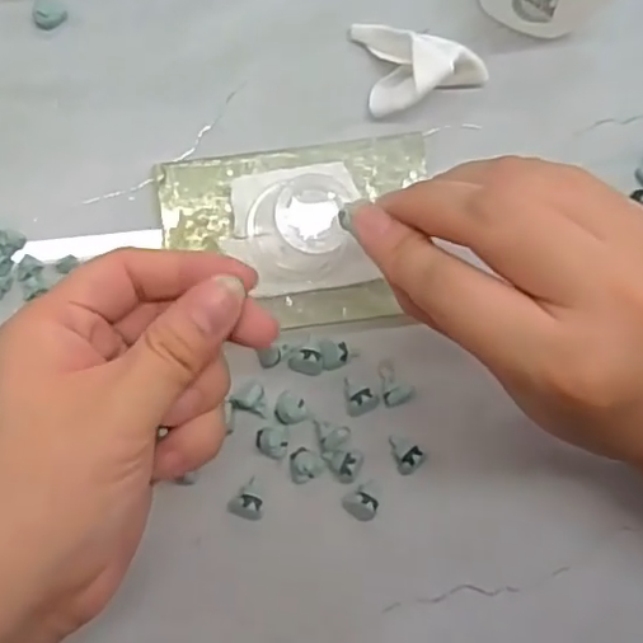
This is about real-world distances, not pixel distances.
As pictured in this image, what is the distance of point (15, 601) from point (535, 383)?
0.145m

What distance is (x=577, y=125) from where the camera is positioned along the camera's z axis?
315mm

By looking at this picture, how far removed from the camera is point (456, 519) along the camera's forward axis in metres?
0.298

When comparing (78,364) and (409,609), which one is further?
(409,609)

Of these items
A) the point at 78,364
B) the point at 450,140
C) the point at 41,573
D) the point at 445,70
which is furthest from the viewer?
the point at 450,140

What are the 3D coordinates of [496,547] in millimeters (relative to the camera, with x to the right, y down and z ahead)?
(65, 85, 301)

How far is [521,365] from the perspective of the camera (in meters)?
0.203

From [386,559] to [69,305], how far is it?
0.158 m

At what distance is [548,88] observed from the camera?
0.313m

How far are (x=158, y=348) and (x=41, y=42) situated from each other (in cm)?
14.6

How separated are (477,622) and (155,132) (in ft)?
0.735

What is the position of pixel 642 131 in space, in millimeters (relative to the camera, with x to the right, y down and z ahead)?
(130, -80, 317)

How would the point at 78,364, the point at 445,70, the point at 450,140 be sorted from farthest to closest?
the point at 450,140 → the point at 445,70 → the point at 78,364

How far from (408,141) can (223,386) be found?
5.02 inches

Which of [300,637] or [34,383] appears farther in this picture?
[300,637]

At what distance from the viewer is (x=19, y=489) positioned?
185 mm

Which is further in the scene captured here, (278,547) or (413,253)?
(278,547)

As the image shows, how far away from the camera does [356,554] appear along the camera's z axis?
0.287 metres

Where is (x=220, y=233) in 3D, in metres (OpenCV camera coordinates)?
(-0.039, -0.034, 0.275)

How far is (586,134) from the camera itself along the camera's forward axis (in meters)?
0.315

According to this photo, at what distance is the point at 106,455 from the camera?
18.9cm

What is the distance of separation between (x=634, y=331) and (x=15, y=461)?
0.161 metres

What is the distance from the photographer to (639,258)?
200 millimetres
